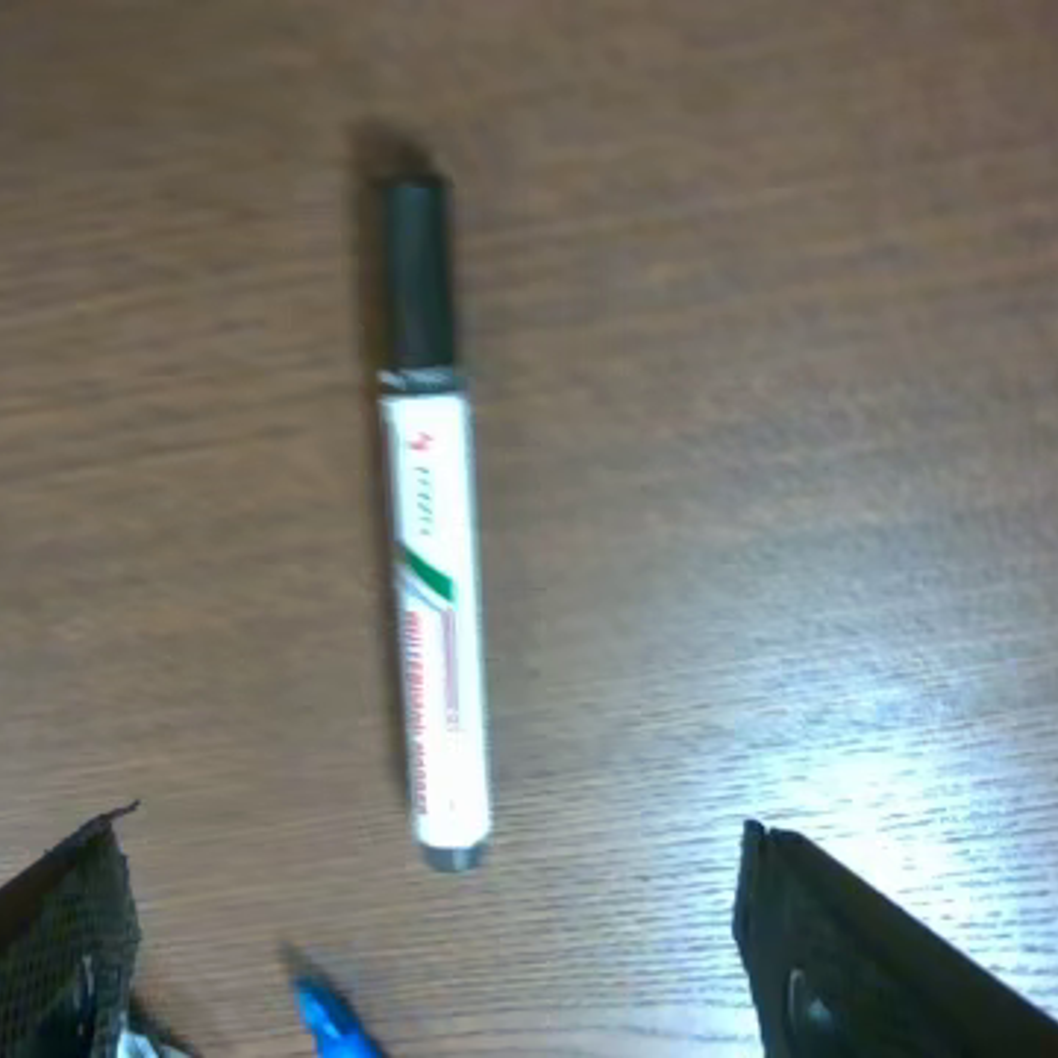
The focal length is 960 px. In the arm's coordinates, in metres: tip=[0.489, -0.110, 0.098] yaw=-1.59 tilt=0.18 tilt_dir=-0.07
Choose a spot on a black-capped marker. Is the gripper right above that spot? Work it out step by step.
Black-capped marker: pixel (430, 530)
Going straight down, the gripper lands at: (442, 593)
Error right in the image ≈ -0.002 m
Error up in the image ≈ 0.012 m
Image right, in the arm's axes = (cos(yaw), sin(yaw)) = (cos(-1.59), sin(-1.59)) = (-0.019, -1.000)
Image up, in the arm's axes = (-sin(yaw), cos(yaw)) = (1.000, -0.019)
Move = error right × image right + error up × image up = -0.002 × (-0.019, -1.000) + 0.012 × (1.000, -0.019) = (0.012, 0.002) m
New position = tip + move = (0.489, -0.110) + (0.012, 0.002) = (0.501, -0.108) m
Distance to move = √(0.012² + 0.002²) = 0.012 m
Lined up (within 0.02 m)? 0.012 < 0.02, so yes
